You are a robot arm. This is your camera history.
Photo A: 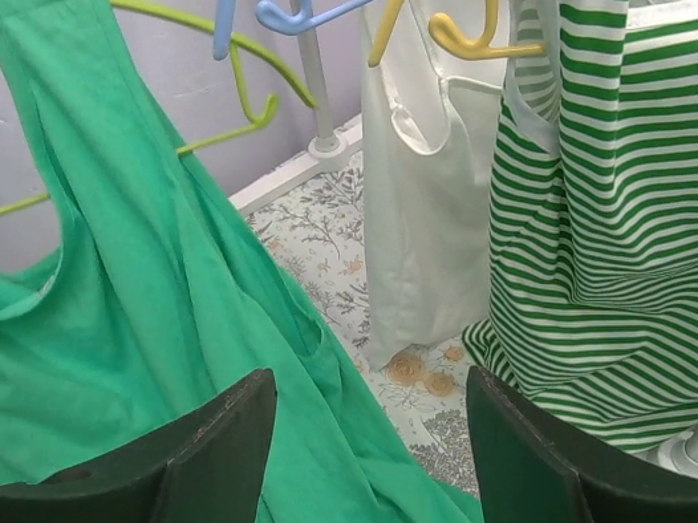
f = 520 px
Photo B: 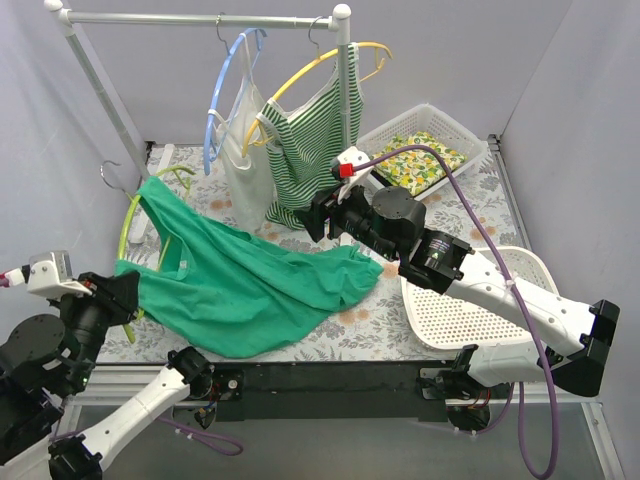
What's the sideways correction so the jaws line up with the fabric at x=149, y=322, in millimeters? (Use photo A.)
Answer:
Left 151 mm
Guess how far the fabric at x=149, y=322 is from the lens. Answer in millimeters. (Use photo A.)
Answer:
350 mm
